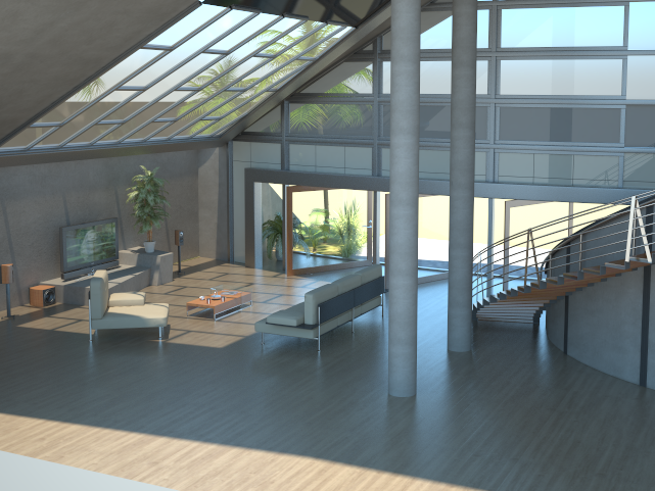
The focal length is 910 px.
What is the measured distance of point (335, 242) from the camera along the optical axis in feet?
67.2

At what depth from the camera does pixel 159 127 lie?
17698 mm

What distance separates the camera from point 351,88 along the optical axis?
18895 mm

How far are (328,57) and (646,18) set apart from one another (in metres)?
6.08

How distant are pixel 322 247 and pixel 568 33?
7.20m

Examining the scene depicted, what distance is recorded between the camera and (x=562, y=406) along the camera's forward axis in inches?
458

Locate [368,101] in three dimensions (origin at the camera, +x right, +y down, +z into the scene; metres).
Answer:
(0.85, -2.98, 18.62)

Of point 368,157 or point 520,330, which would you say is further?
point 368,157

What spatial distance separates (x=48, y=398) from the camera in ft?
39.9

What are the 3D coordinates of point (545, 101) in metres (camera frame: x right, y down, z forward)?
(4.11, -2.72, 16.81)

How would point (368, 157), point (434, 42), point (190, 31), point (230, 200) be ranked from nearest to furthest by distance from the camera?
1. point (190, 31)
2. point (434, 42)
3. point (368, 157)
4. point (230, 200)

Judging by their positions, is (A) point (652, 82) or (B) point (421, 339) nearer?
(B) point (421, 339)

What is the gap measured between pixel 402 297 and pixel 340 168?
784 centimetres

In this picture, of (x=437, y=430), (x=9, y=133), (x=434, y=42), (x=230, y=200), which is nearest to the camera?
(x=437, y=430)

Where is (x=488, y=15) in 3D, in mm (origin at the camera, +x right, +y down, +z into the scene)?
(3102, -4418, 17073)

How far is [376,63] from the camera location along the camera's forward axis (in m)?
18.4

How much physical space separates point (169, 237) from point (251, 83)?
16.9ft

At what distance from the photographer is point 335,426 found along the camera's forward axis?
11062 millimetres

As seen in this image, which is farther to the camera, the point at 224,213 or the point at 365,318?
the point at 224,213

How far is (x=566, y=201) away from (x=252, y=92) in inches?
258

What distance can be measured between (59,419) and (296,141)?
32.2 ft

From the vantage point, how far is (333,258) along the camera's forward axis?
2051 centimetres

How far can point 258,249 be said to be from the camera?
2080 centimetres
